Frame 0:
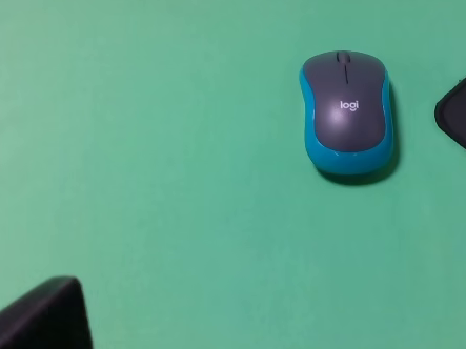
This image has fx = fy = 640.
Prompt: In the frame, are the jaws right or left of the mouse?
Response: left

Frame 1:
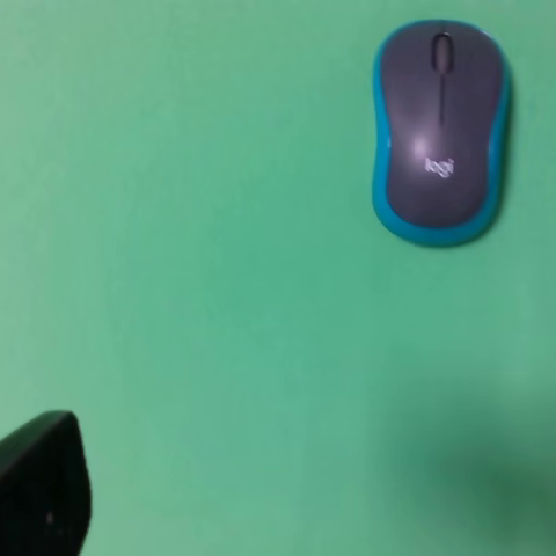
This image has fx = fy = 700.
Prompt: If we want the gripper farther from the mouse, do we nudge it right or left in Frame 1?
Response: left

